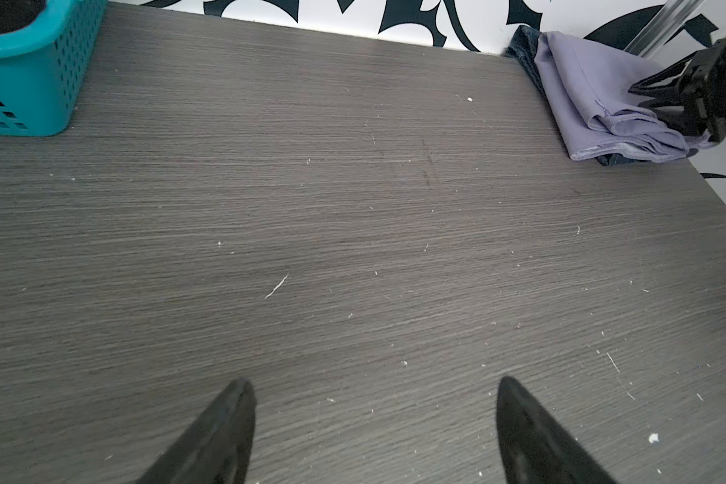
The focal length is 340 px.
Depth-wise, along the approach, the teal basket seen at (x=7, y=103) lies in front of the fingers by 17.9 cm.
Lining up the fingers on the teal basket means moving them 24.5 cm left and 4.3 cm up.
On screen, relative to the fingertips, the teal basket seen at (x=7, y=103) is higher.
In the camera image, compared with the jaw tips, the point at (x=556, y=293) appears higher.
